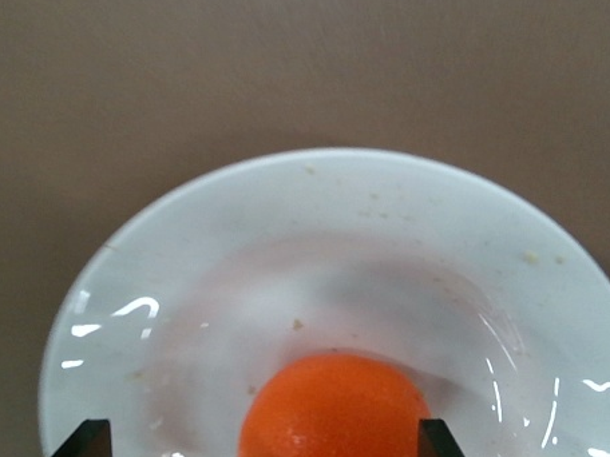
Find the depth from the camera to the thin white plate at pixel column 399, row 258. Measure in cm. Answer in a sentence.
It's roughly 19.1 cm from the lens.
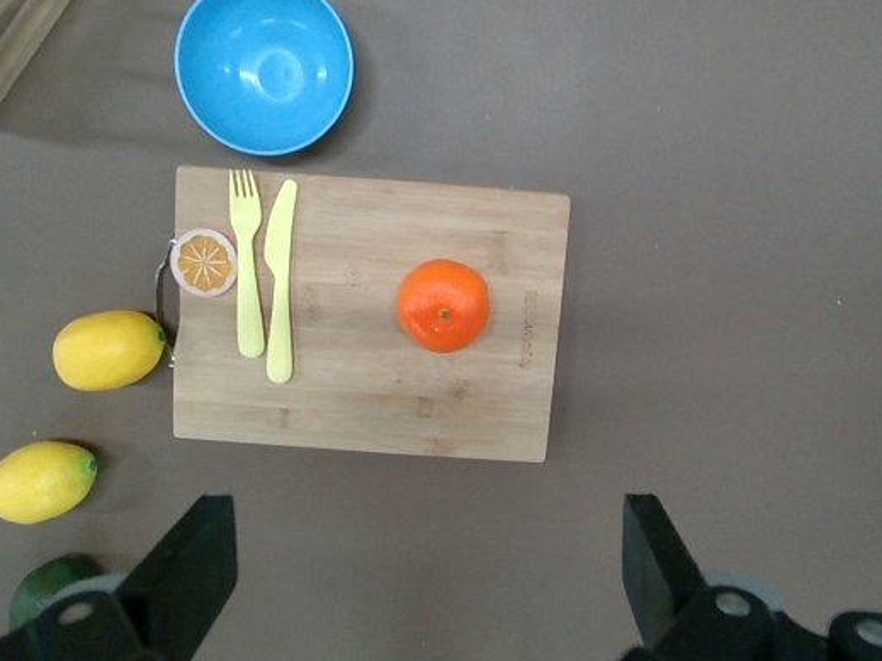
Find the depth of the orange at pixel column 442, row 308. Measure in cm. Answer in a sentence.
It's roughly 50.5 cm from the lens.
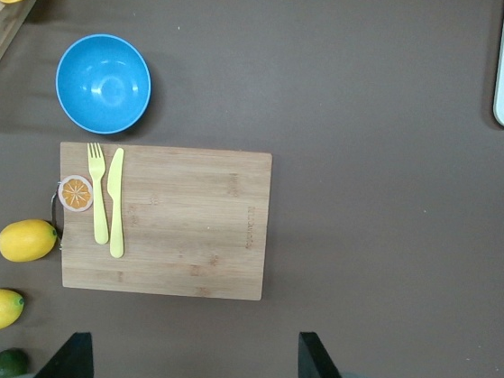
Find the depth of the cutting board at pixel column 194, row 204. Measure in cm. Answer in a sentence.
It's roughly 54.6 cm from the lens.
